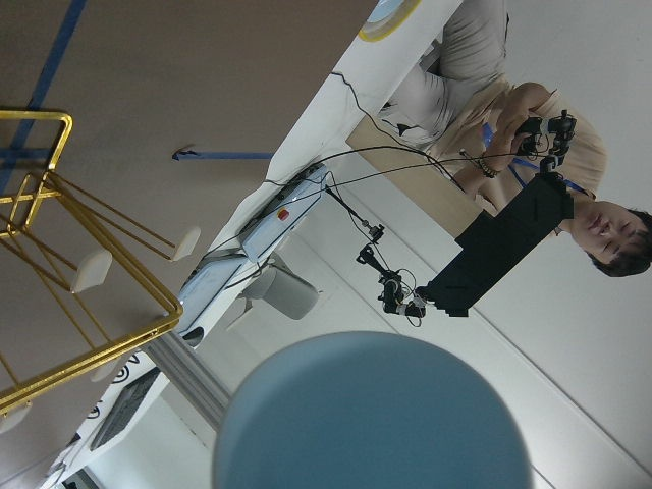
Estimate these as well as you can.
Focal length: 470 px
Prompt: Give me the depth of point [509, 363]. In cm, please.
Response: ~250.6 cm

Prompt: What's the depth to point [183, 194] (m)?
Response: ~0.587 m

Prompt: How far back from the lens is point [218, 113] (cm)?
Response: ~51.5 cm

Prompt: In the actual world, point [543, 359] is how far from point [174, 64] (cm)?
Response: ~249.3 cm

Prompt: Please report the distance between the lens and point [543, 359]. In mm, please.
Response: ~2435 mm

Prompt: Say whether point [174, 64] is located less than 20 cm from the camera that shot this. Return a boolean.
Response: false

